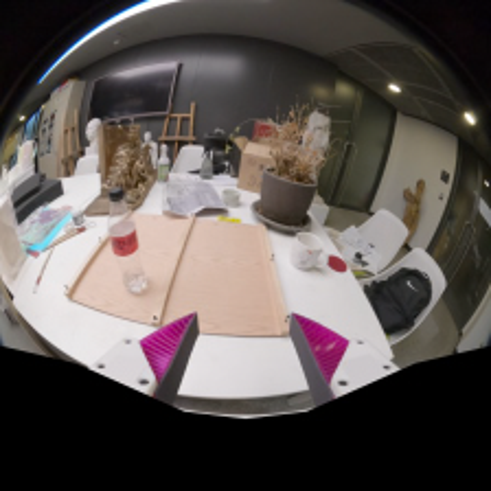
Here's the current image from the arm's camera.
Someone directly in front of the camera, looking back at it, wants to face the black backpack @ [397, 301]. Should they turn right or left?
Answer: left
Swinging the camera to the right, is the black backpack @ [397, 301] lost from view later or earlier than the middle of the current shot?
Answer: later
